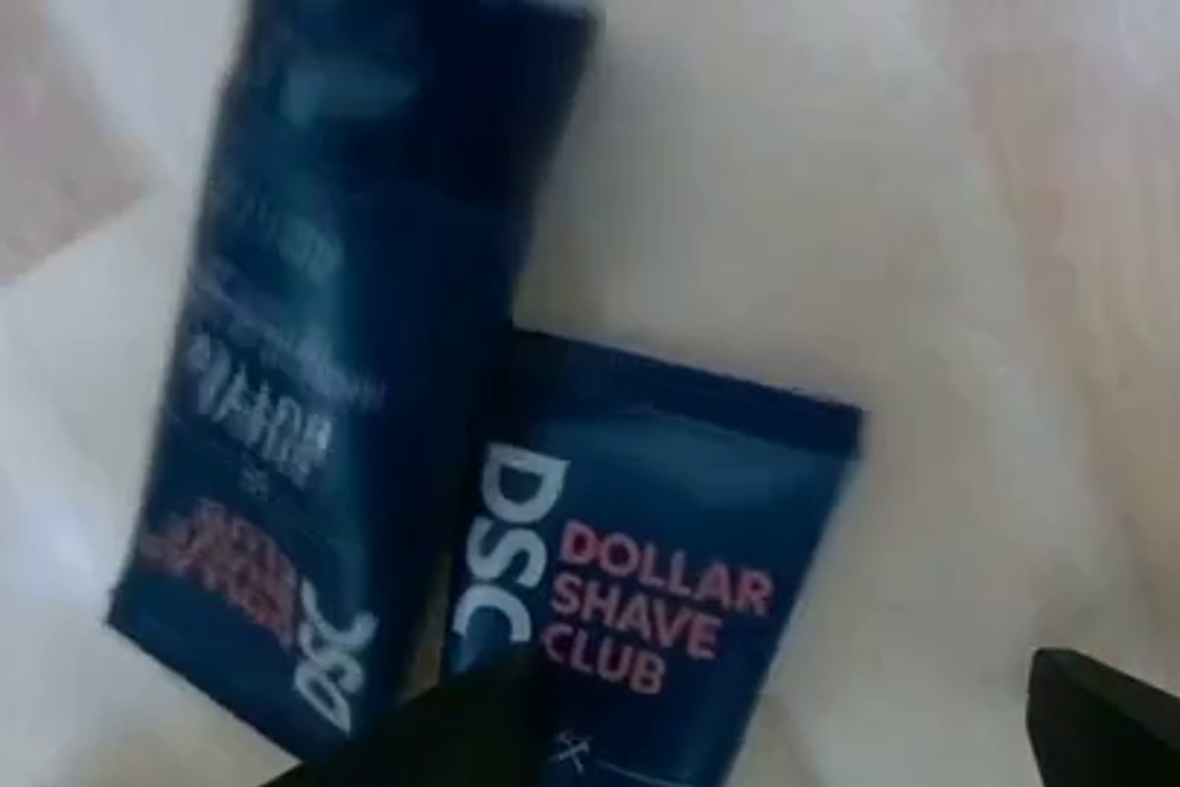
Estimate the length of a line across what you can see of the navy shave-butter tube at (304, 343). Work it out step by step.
Real size ≈ 3.0 cm
Opposite edges: (181, 309), (479, 392)
Size in pixels = √((479 − 181)² + (392 − 309)²) = 309 px
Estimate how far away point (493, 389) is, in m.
0.10
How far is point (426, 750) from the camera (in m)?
0.08
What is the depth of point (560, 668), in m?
0.10
